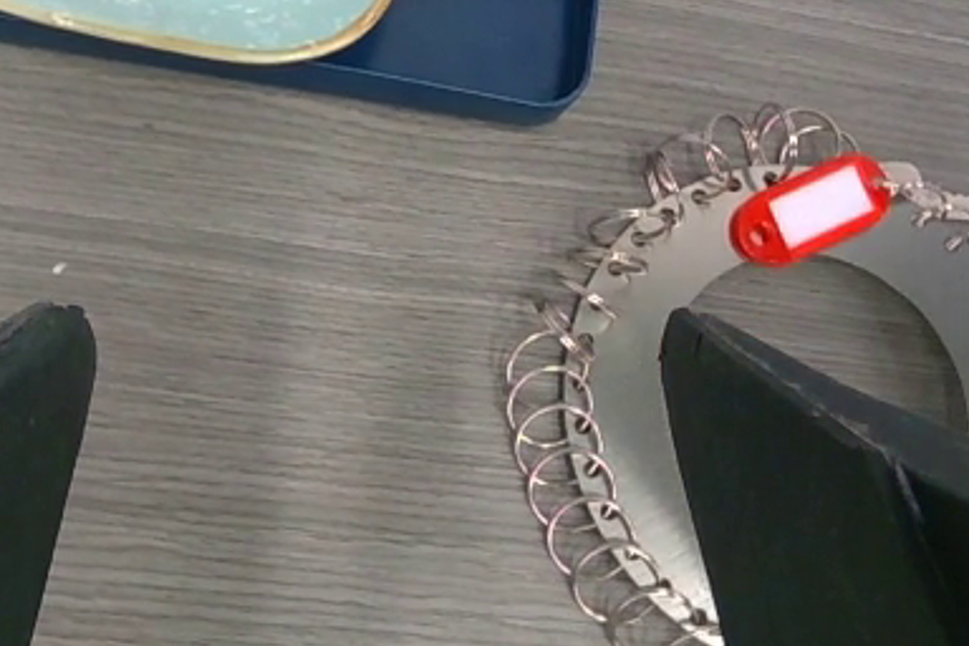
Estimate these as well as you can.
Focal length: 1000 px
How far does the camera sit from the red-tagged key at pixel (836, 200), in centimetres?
roughly 27.8 centimetres
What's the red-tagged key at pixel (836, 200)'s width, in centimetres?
roughly 2.1 centimetres
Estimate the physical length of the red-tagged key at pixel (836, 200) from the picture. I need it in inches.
roughly 1.9 inches
